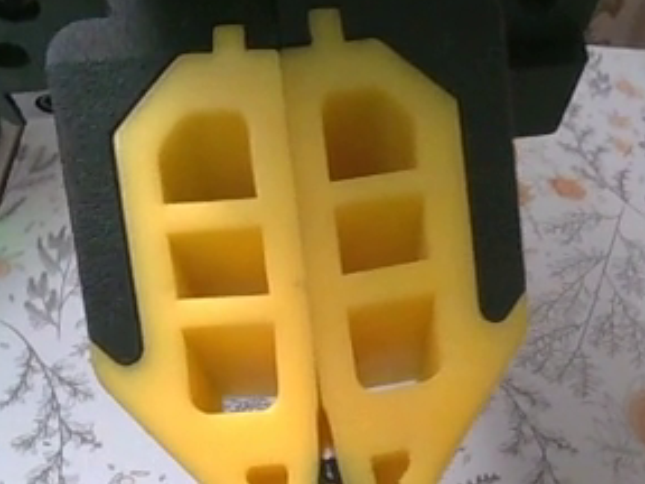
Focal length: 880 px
**Give me the depth of pixel (543, 173).**
52.9 centimetres

**Relative to pixel (386, 7), how far back does pixel (50, 334) sit?**
29.5 centimetres

**Is the distance from the camera to pixel (437, 395) smaller than the distance from the camera to pixel (581, 339)?**
yes

**Work out how far pixel (316, 86) is from the camera's viewpoint.**
10.2 centimetres

**Can you tell how far pixel (213, 355) is from the camera?**
10.4 centimetres

